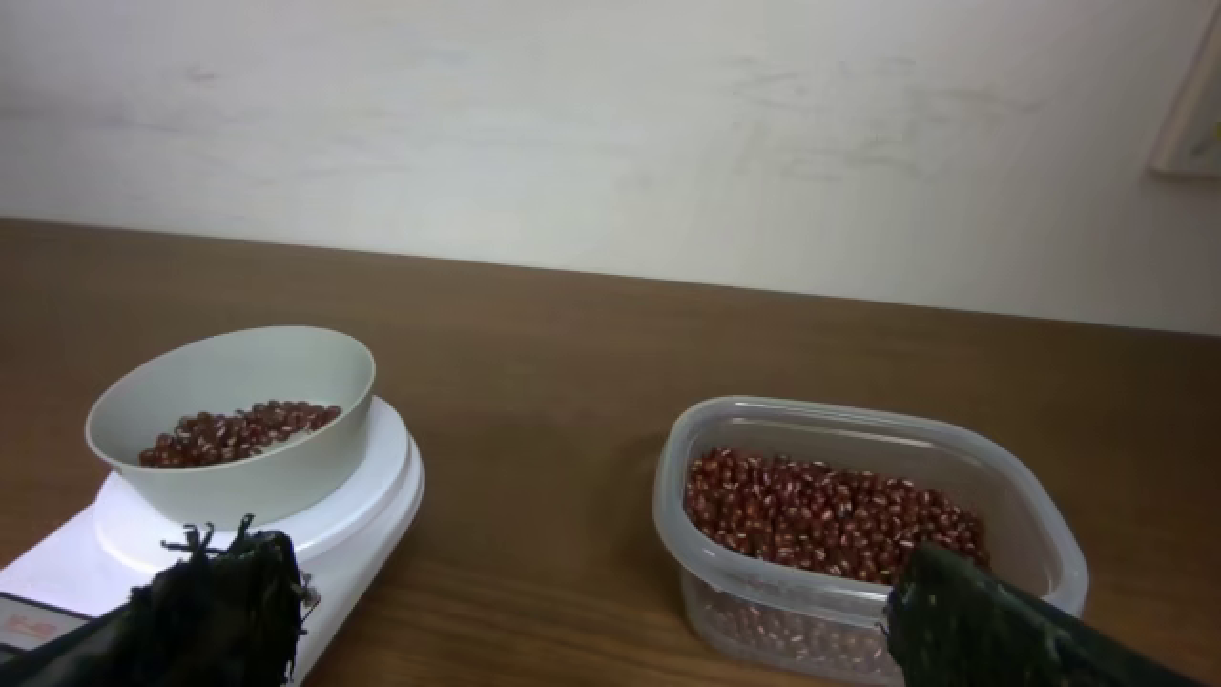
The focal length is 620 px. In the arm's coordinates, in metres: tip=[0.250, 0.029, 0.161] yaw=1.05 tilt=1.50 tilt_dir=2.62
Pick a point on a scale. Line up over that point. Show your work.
Scale: pixel (100, 556)
Going straight down, the gripper lands: below the image
Gap right in the image ≈ -0.226 m
Gap up in the image ≈ 0.129 m
Image right, in the arm's axes = (cos(yaw), sin(yaw)) = (cos(1.05), sin(1.05)) = (0.498, 0.867)
Image up, in the arm's axes = (-sin(yaw), cos(yaw)) = (-0.867, 0.498)
Move = gap right * image right + gap up * image up = -0.226 * (0.498, 0.867) + 0.129 * (-0.867, 0.498) = (-0.224, -0.132) m
New position = tip + move = (0.250, 0.029) + (-0.224, -0.132) = (0.026, -0.103) m
Distance to move = sqrt((-0.224)^2 + (-0.132)^2) = 0.260 m
Lined up before the move (within 0.02 m)? 0.260 >= 0.02, so no
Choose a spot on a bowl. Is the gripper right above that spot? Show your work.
Bowl: pixel (290, 363)
Going straight down, the gripper lands: below the image
Gap right in the image ≈ -0.174 m
Gap up in the image ≈ 0.227 m
Image right, in the arm's axes = (cos(yaw), sin(yaw)) = (cos(1.05), sin(1.05)) = (0.498, 0.867)
Image up, in the arm's axes = (-sin(yaw), cos(yaw)) = (-0.867, 0.498)
Move = gap right * image right + gap up * image up = -0.174 * (0.498, 0.867) + 0.227 * (-0.867, 0.498) = (-0.283, -0.038) m
New position = tip + move = (0.250, 0.029) + (-0.283, -0.038) = (-0.033, -0.009) m
Distance to move = sqrt((-0.283)^2 + (-0.038)^2) = 0.286 m
Lined up (within 0.02 m)? 0.286 >= 0.02, so no
